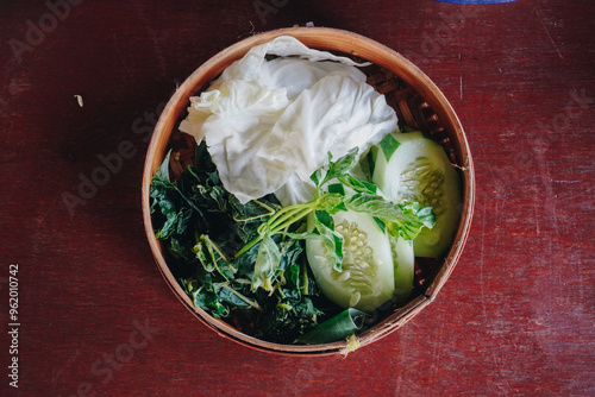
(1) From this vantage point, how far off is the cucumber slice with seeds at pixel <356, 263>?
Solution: 17.7 inches.
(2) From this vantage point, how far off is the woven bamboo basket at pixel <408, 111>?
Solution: 18.9 inches.
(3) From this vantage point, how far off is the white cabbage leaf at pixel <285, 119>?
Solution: 17.5 inches.
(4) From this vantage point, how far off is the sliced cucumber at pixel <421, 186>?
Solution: 18.1 inches.
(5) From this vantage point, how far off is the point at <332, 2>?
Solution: 19.3 inches.
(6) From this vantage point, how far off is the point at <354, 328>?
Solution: 17.1 inches.
